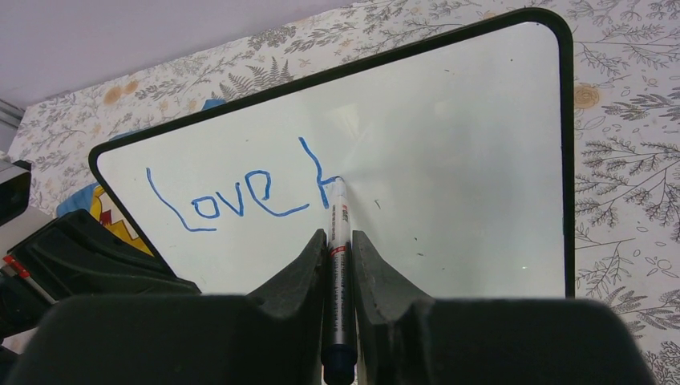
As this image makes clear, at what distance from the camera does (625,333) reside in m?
0.032

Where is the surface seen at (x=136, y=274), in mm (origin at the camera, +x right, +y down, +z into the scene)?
(-168, 64, 280)

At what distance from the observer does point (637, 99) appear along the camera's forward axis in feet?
1.031

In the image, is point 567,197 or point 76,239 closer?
point 567,197

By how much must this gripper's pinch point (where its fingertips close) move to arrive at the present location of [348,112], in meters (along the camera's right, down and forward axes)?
(0.003, -0.063, 0.035)

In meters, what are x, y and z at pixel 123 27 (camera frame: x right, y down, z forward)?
(-0.339, -0.260, 0.527)

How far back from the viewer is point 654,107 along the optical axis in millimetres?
307

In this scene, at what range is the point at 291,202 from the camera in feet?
0.733

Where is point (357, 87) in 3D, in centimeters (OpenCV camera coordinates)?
(0.7, -5.5, 17.6)

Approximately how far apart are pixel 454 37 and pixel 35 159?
740 mm

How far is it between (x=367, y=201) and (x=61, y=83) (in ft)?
2.358

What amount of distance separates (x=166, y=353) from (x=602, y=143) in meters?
0.380

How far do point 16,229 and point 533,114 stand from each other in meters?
0.354

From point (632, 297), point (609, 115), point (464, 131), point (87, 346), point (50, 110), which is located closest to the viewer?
point (87, 346)

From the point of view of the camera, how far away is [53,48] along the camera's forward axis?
56.3 centimetres

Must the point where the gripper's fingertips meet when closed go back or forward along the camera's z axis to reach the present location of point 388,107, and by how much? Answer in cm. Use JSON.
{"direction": "forward", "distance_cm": 2.9}

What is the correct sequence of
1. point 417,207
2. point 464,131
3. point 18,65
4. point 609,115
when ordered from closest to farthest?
point 464,131 → point 417,207 → point 609,115 → point 18,65

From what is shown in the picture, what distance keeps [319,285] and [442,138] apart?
118 millimetres

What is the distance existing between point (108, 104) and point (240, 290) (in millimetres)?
502

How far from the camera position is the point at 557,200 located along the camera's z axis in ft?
0.619

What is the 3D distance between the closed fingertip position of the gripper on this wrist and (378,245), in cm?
8.4

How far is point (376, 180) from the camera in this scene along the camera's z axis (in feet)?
0.666

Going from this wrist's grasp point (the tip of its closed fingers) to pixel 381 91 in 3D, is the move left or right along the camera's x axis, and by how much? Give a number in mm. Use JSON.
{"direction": "right", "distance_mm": 20}

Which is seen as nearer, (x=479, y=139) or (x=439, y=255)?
(x=479, y=139)

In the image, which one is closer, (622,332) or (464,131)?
(622,332)

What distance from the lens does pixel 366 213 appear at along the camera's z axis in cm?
21.7

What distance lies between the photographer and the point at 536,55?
153mm
